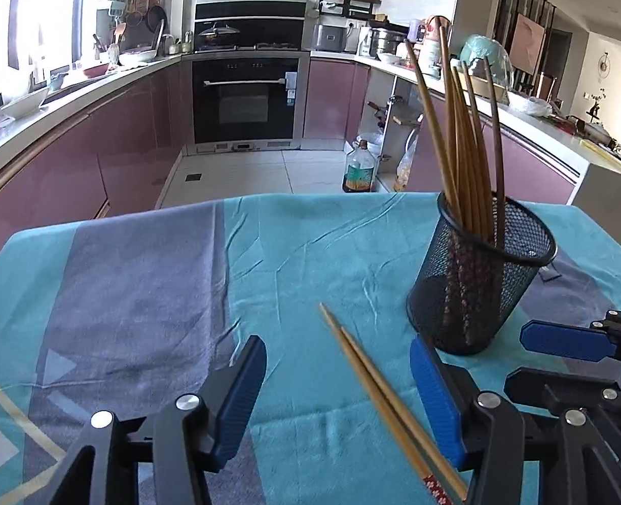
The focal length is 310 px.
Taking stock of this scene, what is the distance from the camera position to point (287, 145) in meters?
2.35

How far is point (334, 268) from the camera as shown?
0.27 m

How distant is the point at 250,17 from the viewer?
1945 millimetres

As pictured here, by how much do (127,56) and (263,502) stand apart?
2104 mm

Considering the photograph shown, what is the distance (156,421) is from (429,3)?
7.394 ft

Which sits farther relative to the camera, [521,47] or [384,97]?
[521,47]

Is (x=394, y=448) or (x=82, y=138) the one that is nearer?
(x=394, y=448)

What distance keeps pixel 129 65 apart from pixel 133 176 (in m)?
0.74

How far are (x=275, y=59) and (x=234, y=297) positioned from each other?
2.16 m

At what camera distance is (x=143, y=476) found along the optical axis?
12.1 centimetres

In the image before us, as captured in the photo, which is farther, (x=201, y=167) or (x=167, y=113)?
(x=201, y=167)

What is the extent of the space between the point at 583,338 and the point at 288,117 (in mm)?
2360

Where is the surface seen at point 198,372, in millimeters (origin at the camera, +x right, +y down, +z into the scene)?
(-73, 76, 180)

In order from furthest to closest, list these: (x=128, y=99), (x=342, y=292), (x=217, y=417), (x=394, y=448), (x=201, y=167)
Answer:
(x=201, y=167), (x=128, y=99), (x=342, y=292), (x=394, y=448), (x=217, y=417)

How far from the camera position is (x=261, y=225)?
300mm

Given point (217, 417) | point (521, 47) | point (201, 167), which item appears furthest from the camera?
point (521, 47)

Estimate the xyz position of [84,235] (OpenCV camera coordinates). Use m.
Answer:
(-0.238, -0.019, 0.265)

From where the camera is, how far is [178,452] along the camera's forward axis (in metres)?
0.06

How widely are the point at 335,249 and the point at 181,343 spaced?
0.521 feet

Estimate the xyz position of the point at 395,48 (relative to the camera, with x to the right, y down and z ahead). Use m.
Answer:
(0.516, -1.325, 1.657)

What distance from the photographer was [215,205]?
30.8 cm

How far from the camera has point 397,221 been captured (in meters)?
0.33

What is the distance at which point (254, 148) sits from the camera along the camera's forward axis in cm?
231.2
